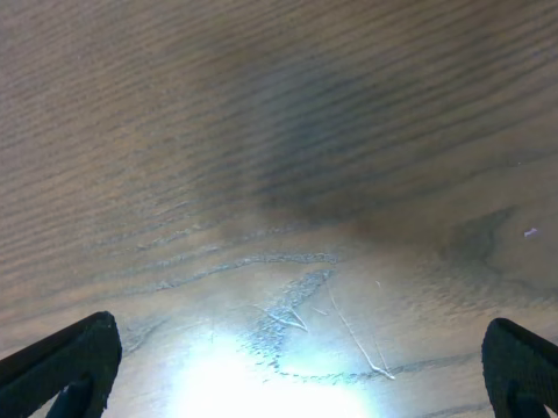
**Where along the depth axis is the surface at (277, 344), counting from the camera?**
Roughly 0.163 metres.

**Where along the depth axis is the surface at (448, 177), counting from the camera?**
Roughly 0.152 metres.

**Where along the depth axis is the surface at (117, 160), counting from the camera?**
Roughly 0.178 metres.

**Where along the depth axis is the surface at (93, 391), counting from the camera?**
Roughly 0.087 metres.

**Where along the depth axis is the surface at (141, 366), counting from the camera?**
Roughly 0.173 metres.

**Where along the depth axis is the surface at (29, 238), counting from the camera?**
Roughly 0.185 metres.

